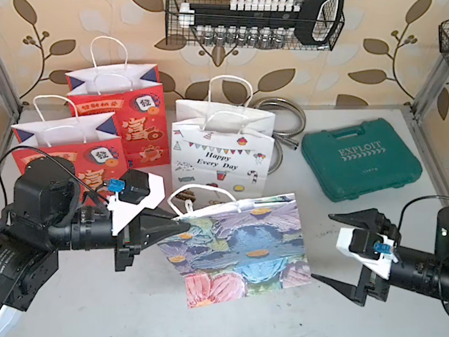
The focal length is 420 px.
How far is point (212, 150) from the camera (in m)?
0.873
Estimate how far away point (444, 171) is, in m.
1.148
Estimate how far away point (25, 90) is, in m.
1.236
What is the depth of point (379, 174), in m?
1.024
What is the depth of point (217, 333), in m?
0.843
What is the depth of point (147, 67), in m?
0.951
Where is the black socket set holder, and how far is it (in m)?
(308, 16), 0.849 m
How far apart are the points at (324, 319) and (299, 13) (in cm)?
61.5
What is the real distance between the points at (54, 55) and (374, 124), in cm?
86.8
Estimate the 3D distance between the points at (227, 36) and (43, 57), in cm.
53.0
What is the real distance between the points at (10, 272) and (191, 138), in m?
0.474
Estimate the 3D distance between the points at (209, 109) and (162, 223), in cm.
37.5
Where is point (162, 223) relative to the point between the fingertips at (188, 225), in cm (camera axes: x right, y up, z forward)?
-3.4, 0.9, -3.1
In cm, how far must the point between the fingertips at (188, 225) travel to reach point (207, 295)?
18.2
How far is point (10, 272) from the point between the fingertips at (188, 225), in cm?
23.2
